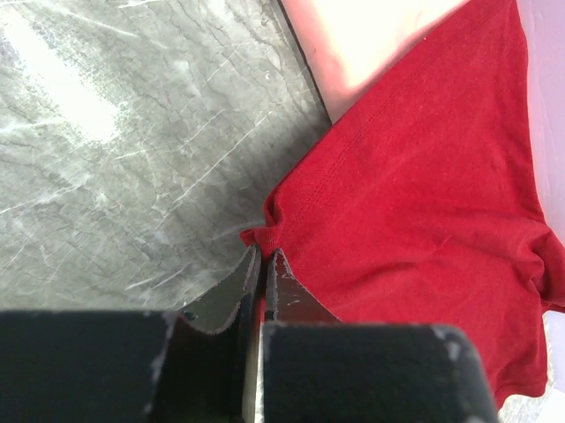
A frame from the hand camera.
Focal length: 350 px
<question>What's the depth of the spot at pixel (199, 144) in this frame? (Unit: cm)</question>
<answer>21.2 cm</answer>
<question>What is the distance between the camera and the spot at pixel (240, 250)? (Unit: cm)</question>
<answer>24.3 cm</answer>
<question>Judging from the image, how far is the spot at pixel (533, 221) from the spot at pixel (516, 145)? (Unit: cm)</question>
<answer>11.7 cm</answer>
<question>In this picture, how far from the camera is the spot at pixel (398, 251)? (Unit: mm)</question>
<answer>311 mm</answer>
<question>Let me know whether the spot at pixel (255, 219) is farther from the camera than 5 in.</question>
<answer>yes</answer>
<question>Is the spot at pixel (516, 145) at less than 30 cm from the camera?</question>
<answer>no</answer>
